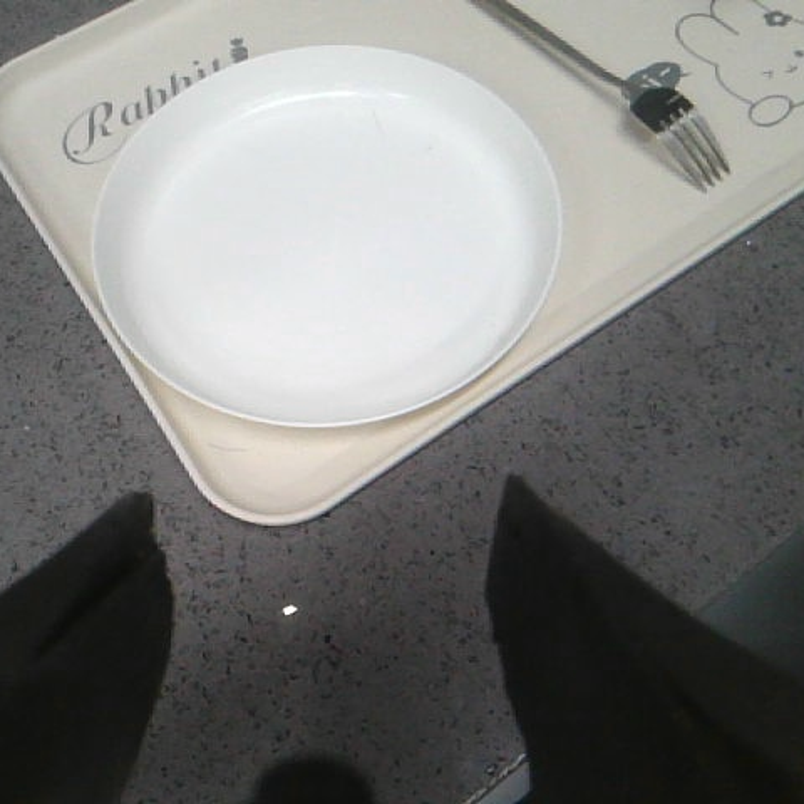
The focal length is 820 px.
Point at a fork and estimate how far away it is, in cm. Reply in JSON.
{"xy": [664, 109], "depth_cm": 34.3}
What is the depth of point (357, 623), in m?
0.266
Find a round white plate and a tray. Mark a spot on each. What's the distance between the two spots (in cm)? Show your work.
Round white plate: at (325, 238), depth ≈ 33.6 cm
Tray: at (61, 108), depth ≈ 38.3 cm
Offset across the image ≈ 14.1 cm
Depth offset = 38.3 - 33.6 = 4.7 cm
Total distance = sqrt(offset across the image^2 + depth offset^2) = sqrt(14.1^2 + 4.7^2) = 14.9 cm
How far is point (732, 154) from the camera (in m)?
0.343
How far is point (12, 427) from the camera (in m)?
0.309
